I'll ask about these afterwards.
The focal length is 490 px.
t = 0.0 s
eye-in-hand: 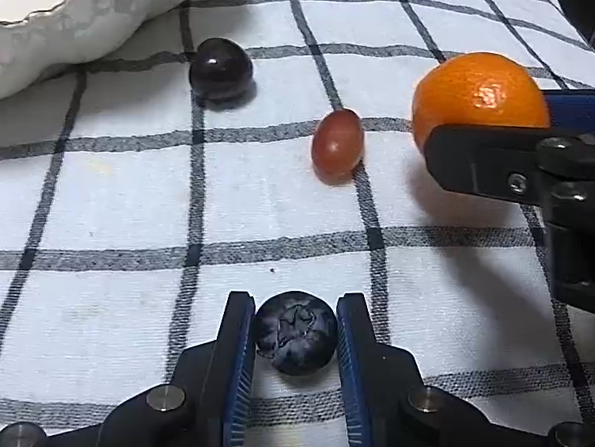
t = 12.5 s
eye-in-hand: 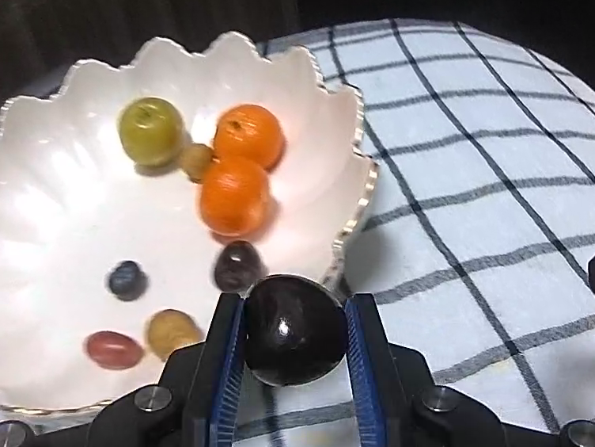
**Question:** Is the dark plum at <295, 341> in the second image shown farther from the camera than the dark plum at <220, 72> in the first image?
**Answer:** No

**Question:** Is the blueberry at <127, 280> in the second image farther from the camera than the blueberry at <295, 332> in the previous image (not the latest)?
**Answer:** Yes

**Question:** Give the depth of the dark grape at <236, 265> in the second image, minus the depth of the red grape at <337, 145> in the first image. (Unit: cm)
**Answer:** 7 cm

